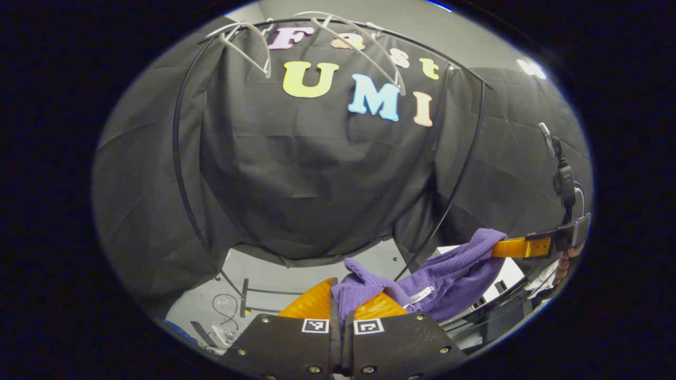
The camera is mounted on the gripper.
[INFO] the spot at 343,240 distance from viewpoint: 108.2 centimeters.
[INFO] estimated 3D distance, the spot at 411,164 to the spot at 393,196: 27.5 centimeters.
[INFO] range to the spot at 304,66: 71.7 centimeters.
[INFO] the spot at 393,196 depth value: 107.5 centimeters.
[INFO] the spot at 349,212 camera distance: 101.2 centimeters.
[INFO] depth to the spot at 411,164: 102.4 centimeters.
[INFO] direct distance the spot at 304,66–the spot at 343,240: 129.1 centimeters.
